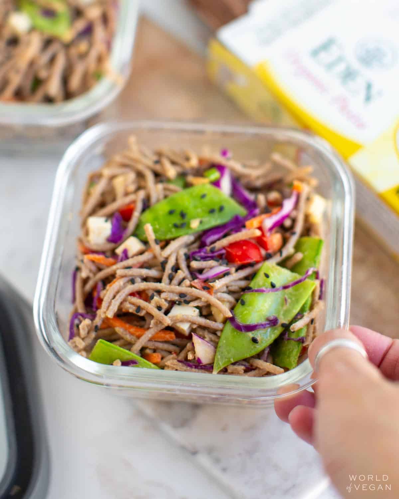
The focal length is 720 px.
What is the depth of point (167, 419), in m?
0.346
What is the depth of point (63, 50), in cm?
40.6
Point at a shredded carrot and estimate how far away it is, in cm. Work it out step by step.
Pixel: (138, 330)
Endpoints: (103, 321), (174, 339)
Size in pixels = √((174 − 103)² + (339 − 321)²) = 73 px
Actual size ≈ 3.2 cm
Depth = focal length × actual size / size in pixels = 720 × 3.2 / 73 = 31.6 cm
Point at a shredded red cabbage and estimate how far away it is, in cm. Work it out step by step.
Pixel: (286, 285)
Endpoints: (244, 293), (318, 273)
Size in pixels = √((318 − 244)² + (293 − 273)²) = 77 px
Actual size ≈ 3.4 cm
Depth = focal length × actual size / size in pixels = 720 × 3.4 / 77 = 31.8 cm
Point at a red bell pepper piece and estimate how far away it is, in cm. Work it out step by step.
Pixel: (243, 252)
Endpoints: (226, 252), (261, 253)
Size in pixels = √((261 − 226)² + (253 − 252)²) = 35 px
Actual size ≈ 1.6 cm
Depth = focal length × actual size / size in pixels = 720 × 1.6 / 35 = 32.9 cm
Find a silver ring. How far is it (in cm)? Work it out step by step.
Pixel: (336, 346)
Endpoints: (316, 354), (362, 346)
Size in pixels = √((362 − 316)² + (354 − 346)²) = 47 px
Actual size ≈ 1.7 cm
Depth = focal length × actual size / size in pixels = 720 × 1.7 / 47 = 26.0 cm
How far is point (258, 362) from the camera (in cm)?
30.8
